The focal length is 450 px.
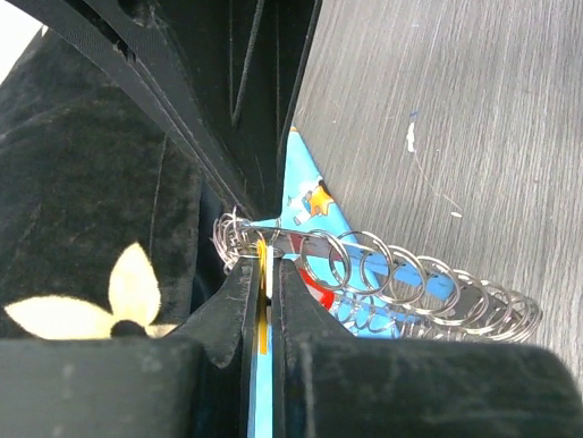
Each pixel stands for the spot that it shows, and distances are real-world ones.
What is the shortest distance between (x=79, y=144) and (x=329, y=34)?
32.5 cm

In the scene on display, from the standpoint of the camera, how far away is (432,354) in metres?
0.04

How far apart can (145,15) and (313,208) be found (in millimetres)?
326

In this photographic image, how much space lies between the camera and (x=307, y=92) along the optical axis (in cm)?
51.7

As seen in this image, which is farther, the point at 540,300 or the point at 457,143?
the point at 457,143

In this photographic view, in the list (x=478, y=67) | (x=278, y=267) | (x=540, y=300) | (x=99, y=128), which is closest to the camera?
(x=278, y=267)

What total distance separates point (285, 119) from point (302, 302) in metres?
0.07

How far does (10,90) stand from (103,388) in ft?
1.57

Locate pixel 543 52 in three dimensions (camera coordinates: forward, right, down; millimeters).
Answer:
(382, 213, -140)

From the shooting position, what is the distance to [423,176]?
393 millimetres

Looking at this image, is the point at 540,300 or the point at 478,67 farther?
the point at 478,67

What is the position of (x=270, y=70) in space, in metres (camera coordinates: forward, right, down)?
(0.147, -0.007, -0.049)

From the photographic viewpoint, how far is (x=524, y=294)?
12.34 inches

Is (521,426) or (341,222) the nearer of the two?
(521,426)

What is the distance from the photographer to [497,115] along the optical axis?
0.38 m

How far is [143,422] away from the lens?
0.03m

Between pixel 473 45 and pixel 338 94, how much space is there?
13.9 cm

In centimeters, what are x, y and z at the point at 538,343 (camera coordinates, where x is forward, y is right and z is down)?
(29.8, 16.1, 8.1)

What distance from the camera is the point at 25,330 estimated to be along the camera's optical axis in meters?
0.29

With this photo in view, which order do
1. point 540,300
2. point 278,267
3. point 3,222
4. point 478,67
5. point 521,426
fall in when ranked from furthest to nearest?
point 478,67 → point 3,222 → point 540,300 → point 278,267 → point 521,426

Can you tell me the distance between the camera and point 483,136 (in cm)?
37.9

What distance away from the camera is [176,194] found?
1.275ft

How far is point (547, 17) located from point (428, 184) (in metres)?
0.18
